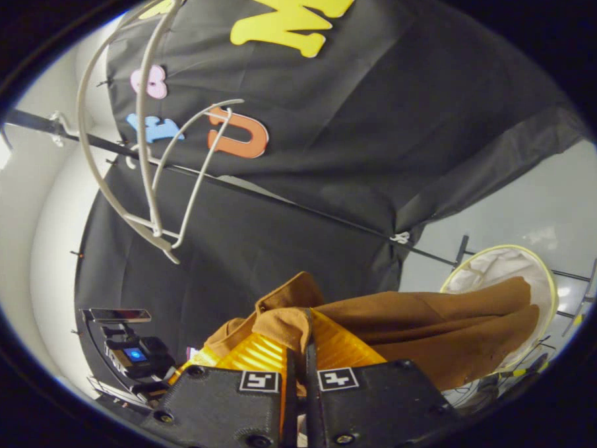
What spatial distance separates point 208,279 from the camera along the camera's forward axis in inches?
46.77

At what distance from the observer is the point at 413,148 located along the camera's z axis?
70.5 centimetres

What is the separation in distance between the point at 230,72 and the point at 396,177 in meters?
0.845

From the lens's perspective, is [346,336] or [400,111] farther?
[400,111]

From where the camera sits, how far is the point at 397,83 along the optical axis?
47.1 centimetres

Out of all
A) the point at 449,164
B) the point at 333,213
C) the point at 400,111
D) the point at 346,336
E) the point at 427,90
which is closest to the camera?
the point at 346,336

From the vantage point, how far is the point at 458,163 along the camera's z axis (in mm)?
696

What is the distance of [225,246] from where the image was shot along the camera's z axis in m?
1.147

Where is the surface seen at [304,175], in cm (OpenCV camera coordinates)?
(2.8, -25.4, 95.7)

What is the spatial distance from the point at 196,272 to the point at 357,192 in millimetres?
1067

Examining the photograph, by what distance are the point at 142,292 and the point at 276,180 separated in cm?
107.6

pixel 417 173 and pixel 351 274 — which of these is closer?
pixel 417 173

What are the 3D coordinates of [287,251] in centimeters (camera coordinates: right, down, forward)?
(-6.0, 16.5, 113.6)

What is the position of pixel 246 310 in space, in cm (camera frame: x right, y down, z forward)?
(-31.0, 58.5, 115.4)

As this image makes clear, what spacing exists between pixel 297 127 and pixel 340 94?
22.1cm

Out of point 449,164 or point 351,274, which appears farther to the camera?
point 351,274

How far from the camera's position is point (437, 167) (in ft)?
2.495

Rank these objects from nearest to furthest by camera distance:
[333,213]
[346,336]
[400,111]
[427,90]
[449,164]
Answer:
[346,336] → [427,90] → [400,111] → [449,164] → [333,213]

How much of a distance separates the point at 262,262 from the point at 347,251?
492 millimetres

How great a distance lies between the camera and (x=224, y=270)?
124.6 cm

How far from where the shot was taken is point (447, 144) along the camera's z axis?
24.91 inches

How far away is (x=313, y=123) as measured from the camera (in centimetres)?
69.8

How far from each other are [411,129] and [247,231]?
0.911 m
